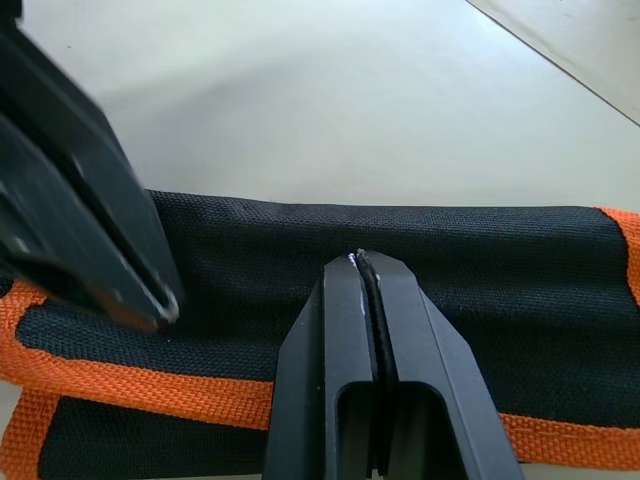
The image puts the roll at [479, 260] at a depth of 4.1 inches.
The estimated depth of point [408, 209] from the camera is 4.7 inches.
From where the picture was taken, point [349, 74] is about 6.6 inches away.
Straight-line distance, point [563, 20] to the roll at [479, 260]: 7.0 inches.
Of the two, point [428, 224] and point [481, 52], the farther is point [481, 52].
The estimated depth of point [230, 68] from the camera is 6.6 inches.
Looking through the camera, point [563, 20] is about 8.0 inches away.
